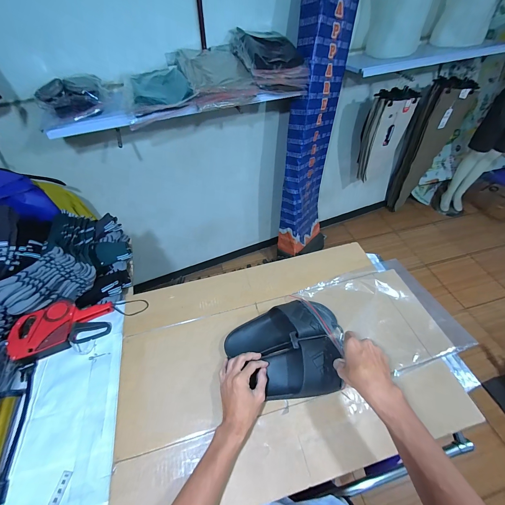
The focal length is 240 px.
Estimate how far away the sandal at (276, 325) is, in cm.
59.1
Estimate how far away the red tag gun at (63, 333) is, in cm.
64.0
